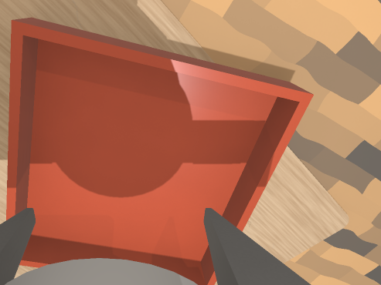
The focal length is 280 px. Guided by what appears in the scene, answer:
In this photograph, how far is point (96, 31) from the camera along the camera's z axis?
0.393ft

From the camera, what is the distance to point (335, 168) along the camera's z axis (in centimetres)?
17.9

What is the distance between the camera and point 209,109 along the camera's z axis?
0.143 m

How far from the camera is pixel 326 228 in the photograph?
0.653ft

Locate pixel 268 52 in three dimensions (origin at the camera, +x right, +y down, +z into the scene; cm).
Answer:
(3.6, -4.3, 14.0)

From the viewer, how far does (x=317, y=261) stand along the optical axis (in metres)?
0.216

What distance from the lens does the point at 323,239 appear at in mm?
203

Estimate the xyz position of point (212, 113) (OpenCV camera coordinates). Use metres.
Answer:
(0.010, -0.015, 0.145)

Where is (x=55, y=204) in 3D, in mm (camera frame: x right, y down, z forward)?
(-80, 37, 154)

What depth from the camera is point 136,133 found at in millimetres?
142

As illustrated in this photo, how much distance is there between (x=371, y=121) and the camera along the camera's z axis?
16.8cm

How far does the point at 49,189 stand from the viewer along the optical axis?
0.488 ft
